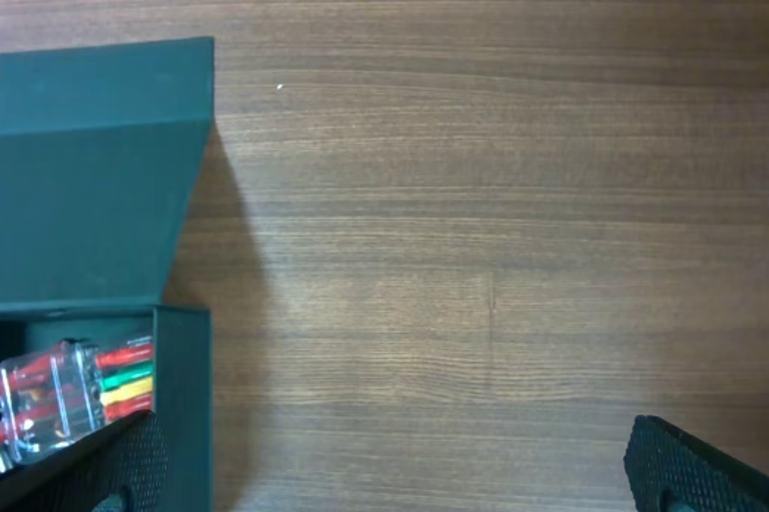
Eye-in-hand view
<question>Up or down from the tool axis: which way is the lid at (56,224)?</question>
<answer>down</answer>
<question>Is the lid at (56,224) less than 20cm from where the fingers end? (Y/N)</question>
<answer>N</answer>
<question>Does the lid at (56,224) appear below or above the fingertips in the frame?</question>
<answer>above</answer>
